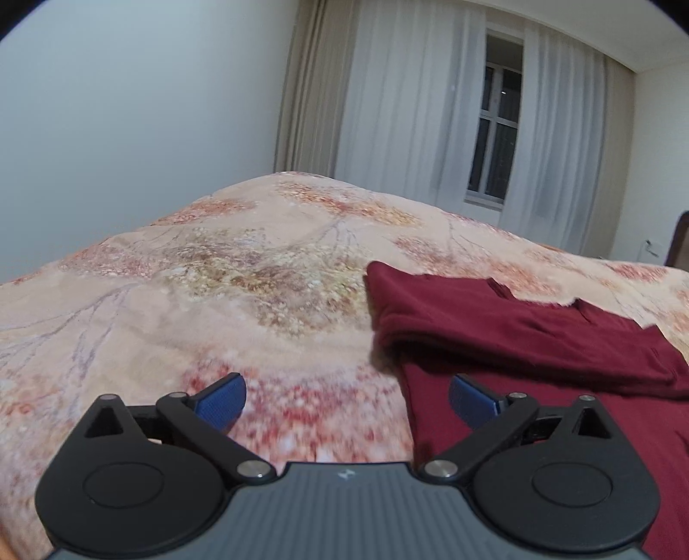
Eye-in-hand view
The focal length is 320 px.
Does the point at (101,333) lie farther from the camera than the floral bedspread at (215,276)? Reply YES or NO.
NO.

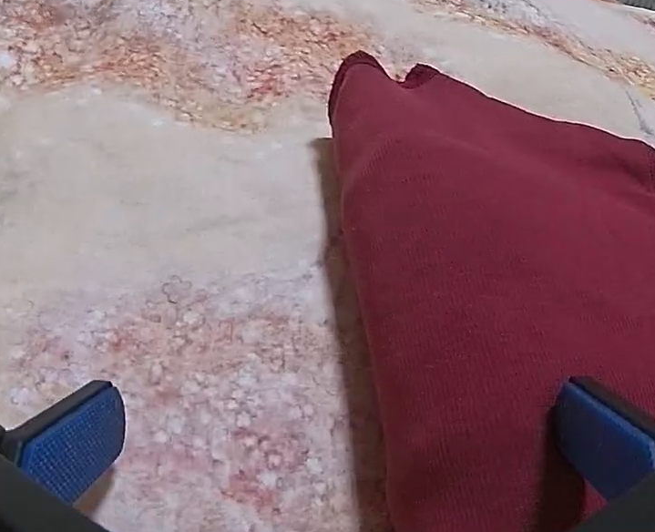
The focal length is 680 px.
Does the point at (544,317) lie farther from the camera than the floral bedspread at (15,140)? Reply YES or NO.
NO.

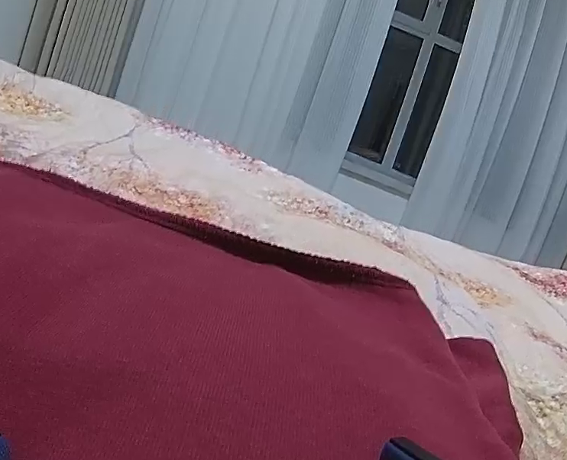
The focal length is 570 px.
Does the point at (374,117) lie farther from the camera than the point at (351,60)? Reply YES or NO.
YES.

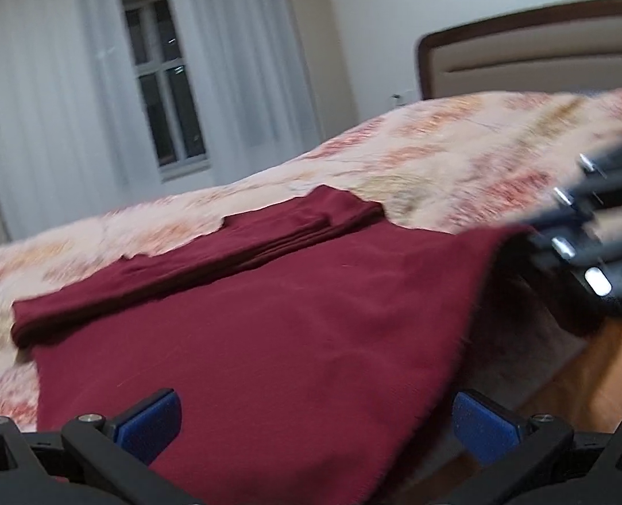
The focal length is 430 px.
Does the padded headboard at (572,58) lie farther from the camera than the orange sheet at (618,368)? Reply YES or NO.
YES.

